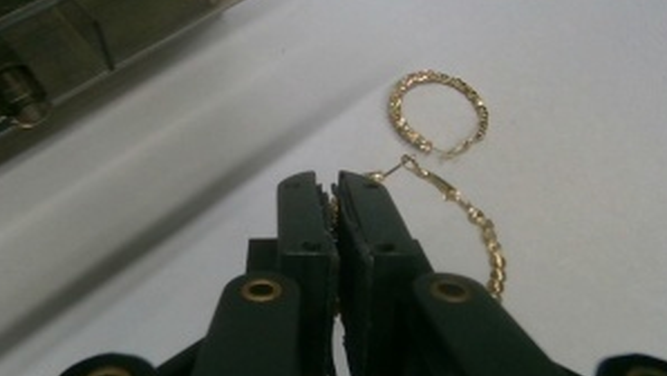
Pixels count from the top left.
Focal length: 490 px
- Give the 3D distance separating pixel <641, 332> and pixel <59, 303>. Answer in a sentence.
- I get 7.9 in.
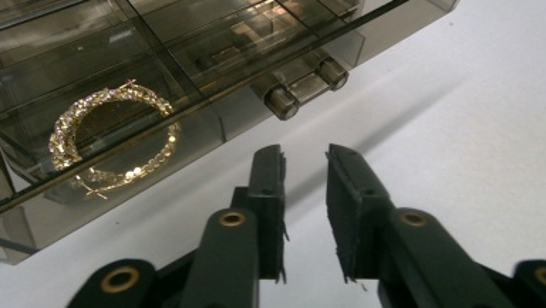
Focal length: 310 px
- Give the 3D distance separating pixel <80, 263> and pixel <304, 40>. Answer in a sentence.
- I get 7.4 in.
